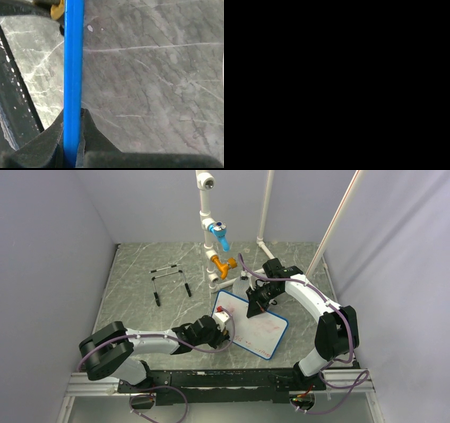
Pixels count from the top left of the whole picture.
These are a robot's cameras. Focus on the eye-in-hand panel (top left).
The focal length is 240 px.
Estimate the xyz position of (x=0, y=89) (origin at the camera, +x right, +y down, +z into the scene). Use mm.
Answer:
(-176, 9, 364)

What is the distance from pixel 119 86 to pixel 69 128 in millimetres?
191

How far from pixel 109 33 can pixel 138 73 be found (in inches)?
2.14

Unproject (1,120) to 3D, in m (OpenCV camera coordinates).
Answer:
(-0.180, 0.060, 0.373)

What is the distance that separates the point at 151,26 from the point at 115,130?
0.416ft

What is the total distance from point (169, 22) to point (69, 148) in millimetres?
188

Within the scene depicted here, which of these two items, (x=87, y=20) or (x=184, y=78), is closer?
(x=184, y=78)

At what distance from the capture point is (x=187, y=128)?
25.4 centimetres

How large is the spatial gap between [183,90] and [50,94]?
17.1 centimetres

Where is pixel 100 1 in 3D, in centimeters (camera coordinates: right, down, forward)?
(-1.3, -9.0, 26.3)

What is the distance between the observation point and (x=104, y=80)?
11.13 inches

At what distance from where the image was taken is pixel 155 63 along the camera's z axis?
0.832 feet

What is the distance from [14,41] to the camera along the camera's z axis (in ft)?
1.088

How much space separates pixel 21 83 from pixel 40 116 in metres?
0.055

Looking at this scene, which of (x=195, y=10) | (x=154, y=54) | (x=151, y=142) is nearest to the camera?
(x=195, y=10)

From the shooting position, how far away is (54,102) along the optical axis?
1.061ft

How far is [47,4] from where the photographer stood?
231mm

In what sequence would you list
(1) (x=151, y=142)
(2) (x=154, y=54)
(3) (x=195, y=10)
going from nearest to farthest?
(3) (x=195, y=10) → (2) (x=154, y=54) → (1) (x=151, y=142)

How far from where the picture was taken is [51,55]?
1.012 ft

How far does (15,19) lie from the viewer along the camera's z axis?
0.322m

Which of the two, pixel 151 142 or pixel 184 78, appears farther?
pixel 151 142

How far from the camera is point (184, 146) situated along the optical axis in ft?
0.852

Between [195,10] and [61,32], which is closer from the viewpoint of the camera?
[195,10]
